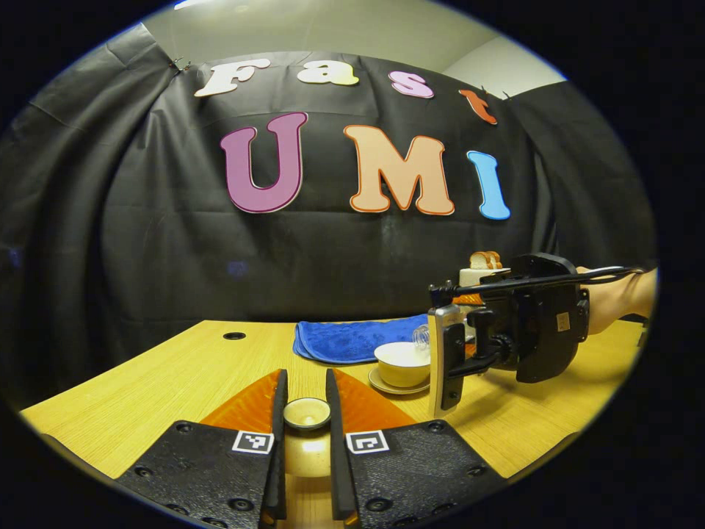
Q: What's the depth of the wooden table @ 168,382 in this frame? In meters, please.
A: 0.207m
Q: Which is further off, the open cream teacup @ 402,363 or the folded blue cloth @ 352,340?
A: The folded blue cloth
Q: What's the z-distance of point 476,244 from the camera? In meters, please.
A: 0.708m
Q: Estimate the camera's range to point 203,229. In meters, please.
A: 0.544m
Q: Can you measure the open cream teacup @ 402,363 to the folded blue cloth @ 352,340? In meters, please.
A: 0.162m
Q: Camera-to-point 134,344 range? In meters, please.
A: 0.454m
Q: Please report the distance between the lens and point 183,249. In meters, please.
A: 0.528m
Q: How far is it from point 248,189 over to the wooden table @ 168,382? In meters, please.
A: 0.550m
